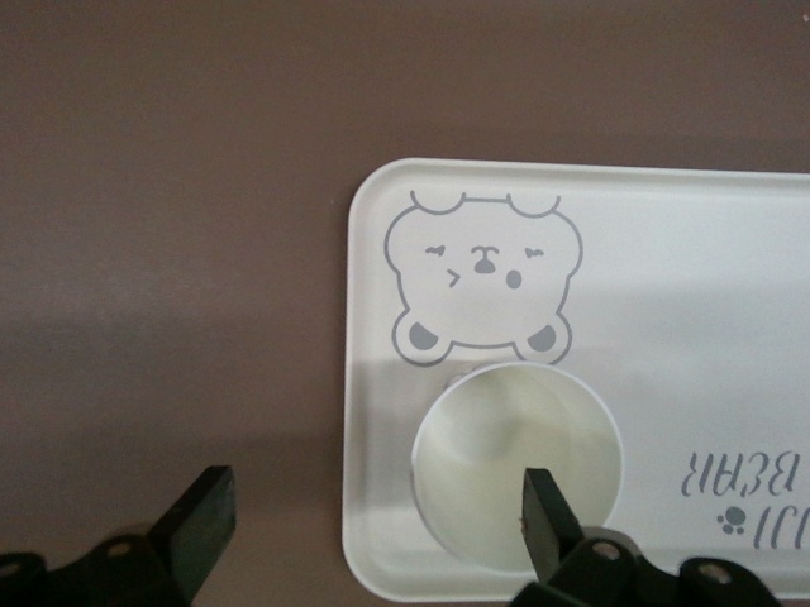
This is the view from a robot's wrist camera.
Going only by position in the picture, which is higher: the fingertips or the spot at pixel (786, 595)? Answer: The fingertips are higher in the picture.
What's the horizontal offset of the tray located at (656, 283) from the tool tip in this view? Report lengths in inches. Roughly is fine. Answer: 6 in to the right, more or less.
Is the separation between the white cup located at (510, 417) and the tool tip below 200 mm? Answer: Yep
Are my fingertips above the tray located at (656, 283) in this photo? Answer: Nope.
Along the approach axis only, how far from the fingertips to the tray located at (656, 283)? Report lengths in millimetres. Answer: Around 102 mm to go.
